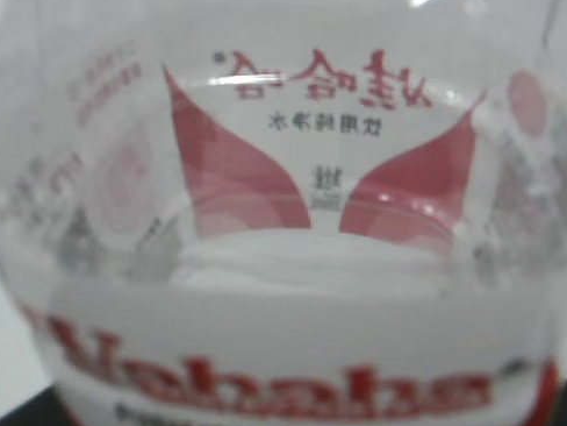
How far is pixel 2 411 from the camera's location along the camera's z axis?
0.335 metres

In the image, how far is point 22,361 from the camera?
1.222 ft

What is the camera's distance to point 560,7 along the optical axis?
32.9 centimetres

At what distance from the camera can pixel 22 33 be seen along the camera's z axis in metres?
0.519

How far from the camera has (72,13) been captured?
49.4cm

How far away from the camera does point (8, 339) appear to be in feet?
1.286

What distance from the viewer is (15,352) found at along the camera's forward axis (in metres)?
0.380

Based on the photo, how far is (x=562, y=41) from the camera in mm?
335

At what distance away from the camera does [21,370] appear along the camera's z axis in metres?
0.365
